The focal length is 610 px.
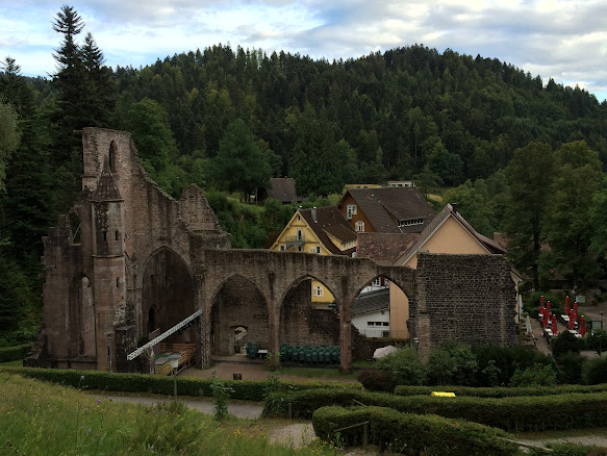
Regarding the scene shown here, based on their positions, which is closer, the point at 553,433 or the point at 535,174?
the point at 553,433

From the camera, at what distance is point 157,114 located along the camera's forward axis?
49084mm

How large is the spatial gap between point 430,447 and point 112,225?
16.8m

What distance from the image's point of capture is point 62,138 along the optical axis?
43.1 meters

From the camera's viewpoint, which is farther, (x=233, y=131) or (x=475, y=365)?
(x=233, y=131)

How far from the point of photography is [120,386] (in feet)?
82.8

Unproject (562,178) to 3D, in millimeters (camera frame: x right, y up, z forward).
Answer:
(17396, 3320, 41108)

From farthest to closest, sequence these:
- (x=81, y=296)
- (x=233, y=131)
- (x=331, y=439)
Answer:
1. (x=233, y=131)
2. (x=81, y=296)
3. (x=331, y=439)

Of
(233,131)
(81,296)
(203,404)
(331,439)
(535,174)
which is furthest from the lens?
(233,131)

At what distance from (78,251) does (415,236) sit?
1933cm

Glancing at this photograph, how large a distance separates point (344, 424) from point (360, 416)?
0.54 metres

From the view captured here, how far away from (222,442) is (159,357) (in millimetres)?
19589

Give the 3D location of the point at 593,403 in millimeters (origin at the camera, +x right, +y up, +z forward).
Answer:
(9322, -5630, 19731)

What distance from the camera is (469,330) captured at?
85.7 ft

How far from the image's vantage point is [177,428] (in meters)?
10.3

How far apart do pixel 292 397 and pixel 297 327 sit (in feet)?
33.6

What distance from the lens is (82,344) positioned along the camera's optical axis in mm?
29733

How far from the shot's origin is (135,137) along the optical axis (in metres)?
48.5

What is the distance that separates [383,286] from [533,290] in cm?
1140

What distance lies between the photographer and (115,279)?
2700 centimetres

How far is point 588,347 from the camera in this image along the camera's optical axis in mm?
28212

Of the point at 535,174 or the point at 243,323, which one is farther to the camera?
the point at 535,174

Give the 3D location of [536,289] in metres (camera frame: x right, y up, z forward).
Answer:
(17.25, -4.58, 45.36)
